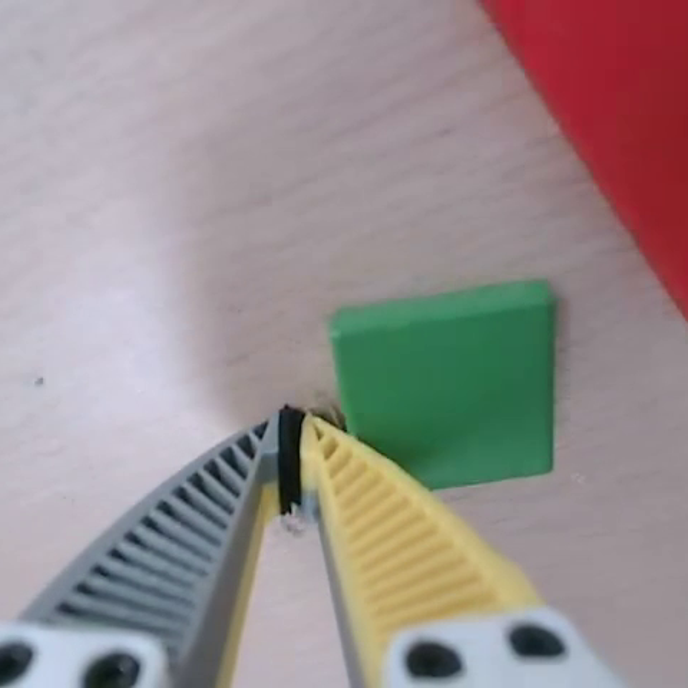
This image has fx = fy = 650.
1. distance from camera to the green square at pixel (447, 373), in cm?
11.7
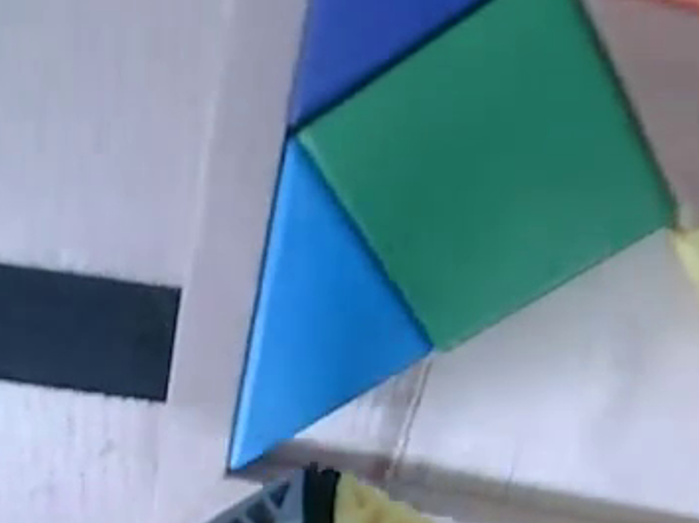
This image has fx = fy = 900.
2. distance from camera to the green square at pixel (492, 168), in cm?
11.2
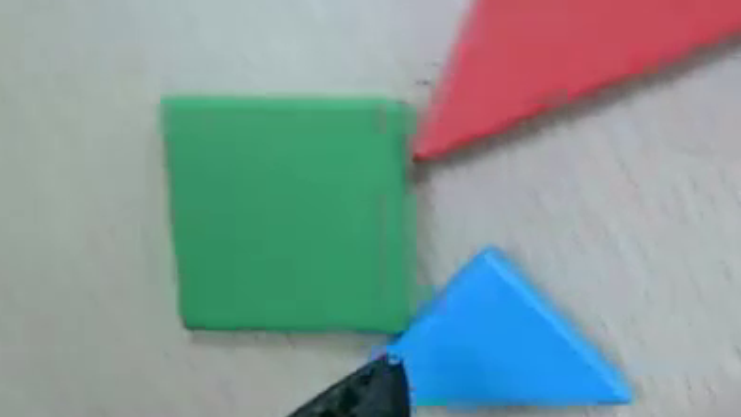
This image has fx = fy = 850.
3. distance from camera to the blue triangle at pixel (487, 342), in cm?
13.8
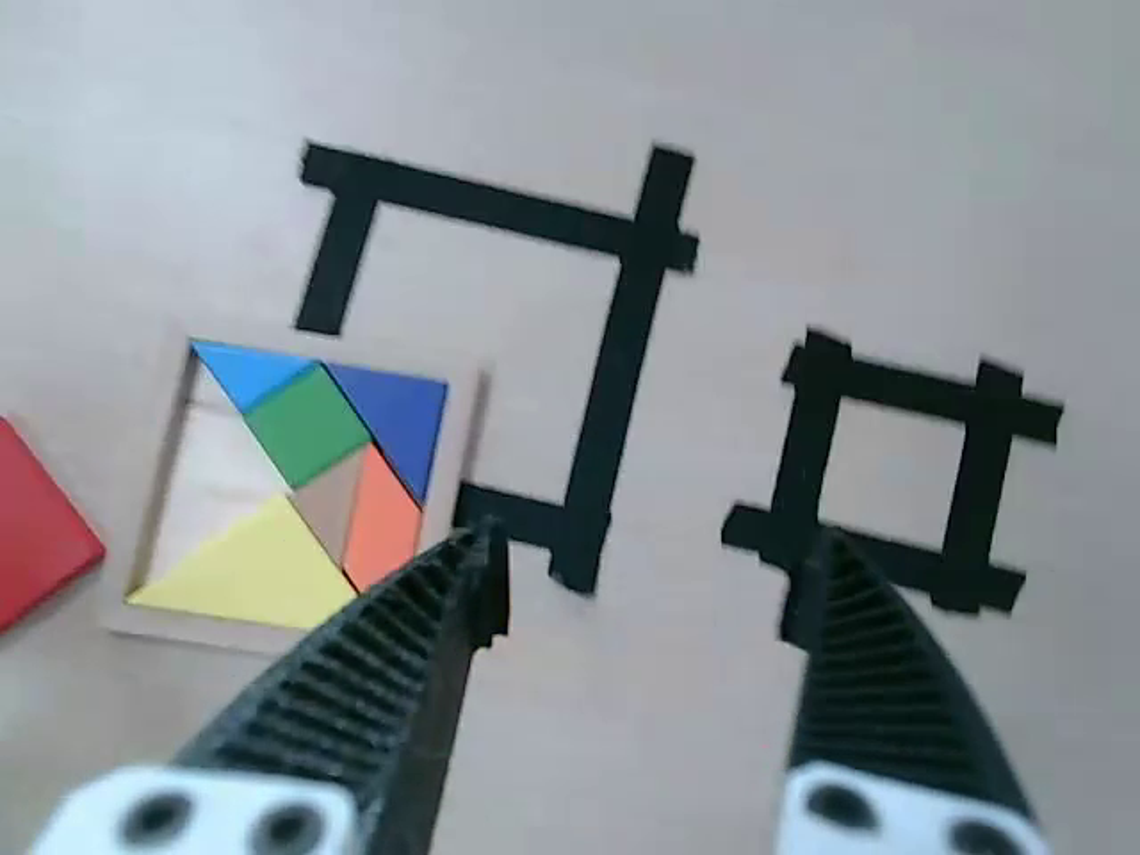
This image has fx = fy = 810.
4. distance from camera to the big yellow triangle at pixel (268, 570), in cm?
29.4
